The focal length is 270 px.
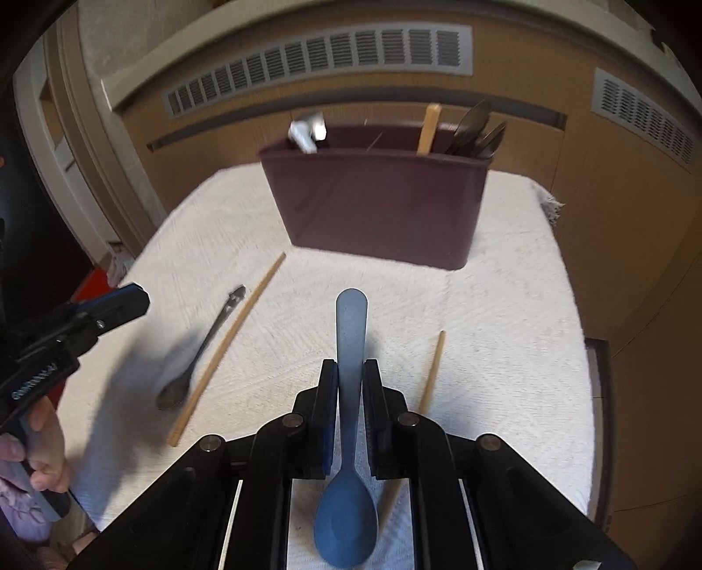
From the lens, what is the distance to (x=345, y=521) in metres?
0.077

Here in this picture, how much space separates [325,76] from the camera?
303 millimetres

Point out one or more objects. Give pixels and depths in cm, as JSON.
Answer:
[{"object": "blue spoon", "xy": [348, 438], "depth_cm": 10.7}, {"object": "brown organizer", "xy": [377, 205], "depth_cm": 19.8}, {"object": "table", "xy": [504, 307], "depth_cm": 19.3}]

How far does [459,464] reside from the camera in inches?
2.38

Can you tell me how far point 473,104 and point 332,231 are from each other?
293 millimetres

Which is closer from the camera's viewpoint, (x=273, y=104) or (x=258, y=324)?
(x=258, y=324)

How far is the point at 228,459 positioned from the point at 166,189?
774 millimetres

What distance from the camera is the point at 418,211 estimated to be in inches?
7.44

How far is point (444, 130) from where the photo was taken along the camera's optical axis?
19.2cm

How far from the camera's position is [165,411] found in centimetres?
16.9

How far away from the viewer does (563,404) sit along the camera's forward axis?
0.443ft

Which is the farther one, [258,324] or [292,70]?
[292,70]

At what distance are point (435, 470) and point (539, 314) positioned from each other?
0.191m

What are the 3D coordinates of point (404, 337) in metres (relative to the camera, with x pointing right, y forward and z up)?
(0.040, 0.190, -0.029)

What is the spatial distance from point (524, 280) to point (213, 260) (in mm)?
322

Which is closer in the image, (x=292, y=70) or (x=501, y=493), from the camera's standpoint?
(x=501, y=493)

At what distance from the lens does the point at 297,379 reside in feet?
0.592

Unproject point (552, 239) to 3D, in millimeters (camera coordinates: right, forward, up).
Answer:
(227, 235, 65)
